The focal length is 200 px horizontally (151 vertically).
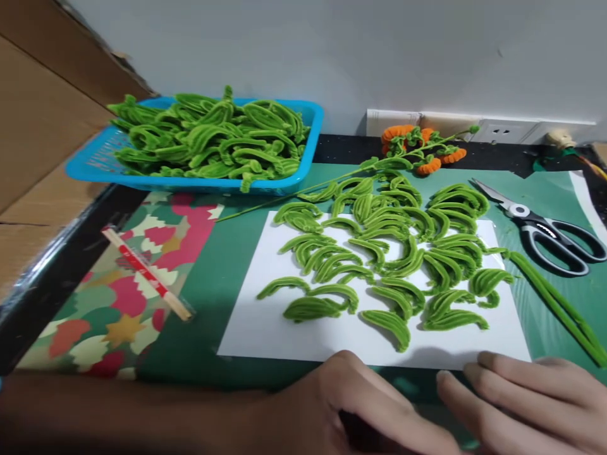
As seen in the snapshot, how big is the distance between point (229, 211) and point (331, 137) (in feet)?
0.758

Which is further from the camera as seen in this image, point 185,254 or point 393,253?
point 185,254

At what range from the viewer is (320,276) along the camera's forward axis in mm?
220

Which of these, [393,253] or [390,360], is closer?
[390,360]

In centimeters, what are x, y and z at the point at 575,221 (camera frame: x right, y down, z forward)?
(36.0, -1.0, 18.4)

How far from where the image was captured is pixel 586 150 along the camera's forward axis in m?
0.218

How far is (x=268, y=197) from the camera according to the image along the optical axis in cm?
31.3

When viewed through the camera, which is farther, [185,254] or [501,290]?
[185,254]

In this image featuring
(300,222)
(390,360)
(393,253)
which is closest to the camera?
(390,360)

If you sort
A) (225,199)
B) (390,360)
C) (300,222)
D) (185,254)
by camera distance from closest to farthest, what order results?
(390,360) → (300,222) → (185,254) → (225,199)

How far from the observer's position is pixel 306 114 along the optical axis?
31.1 centimetres

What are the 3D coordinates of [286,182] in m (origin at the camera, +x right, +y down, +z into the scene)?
(-0.016, -0.067, 0.241)

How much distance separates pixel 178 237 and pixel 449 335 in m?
0.347

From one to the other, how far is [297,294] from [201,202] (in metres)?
0.219

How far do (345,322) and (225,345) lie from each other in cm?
11.6

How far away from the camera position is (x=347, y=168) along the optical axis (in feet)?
1.032

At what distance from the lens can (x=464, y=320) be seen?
0.159m

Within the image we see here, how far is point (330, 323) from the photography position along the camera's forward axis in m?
0.204

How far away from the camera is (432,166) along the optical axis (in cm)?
24.7

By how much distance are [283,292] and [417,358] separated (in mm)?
158

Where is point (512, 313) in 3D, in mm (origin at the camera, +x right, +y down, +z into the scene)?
(214, 121, 162)

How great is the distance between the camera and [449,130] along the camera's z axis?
0.268m

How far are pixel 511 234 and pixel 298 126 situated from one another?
0.340 metres
